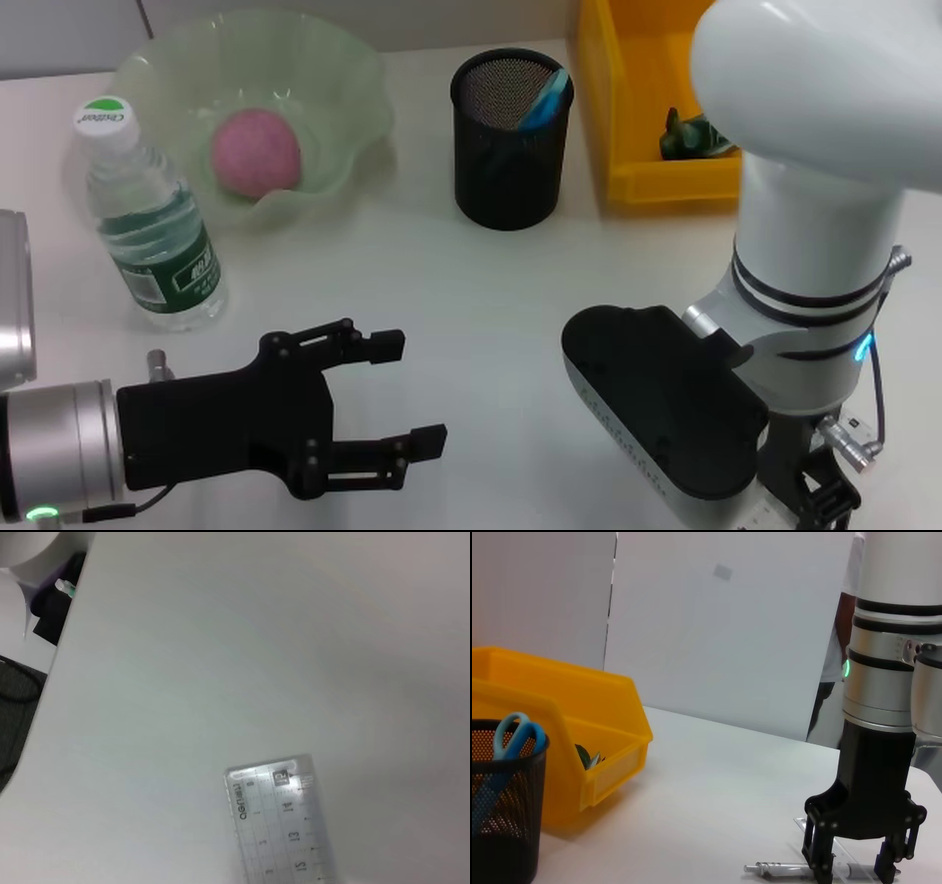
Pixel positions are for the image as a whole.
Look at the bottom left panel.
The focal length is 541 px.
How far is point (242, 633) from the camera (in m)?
0.185
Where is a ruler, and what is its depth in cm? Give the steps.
Location: (287, 858)
Endpoints: (242, 862), (329, 844)
Span in pixels = √((329 − 242)² + (862 − 844)²) = 89 px
True span ≈ 3.0 cm
Depth = focal length × true span ÷ span in pixels = 541 × 3.0 ÷ 89 = 18.2 cm
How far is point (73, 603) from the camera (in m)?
0.193
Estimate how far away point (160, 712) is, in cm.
19.2
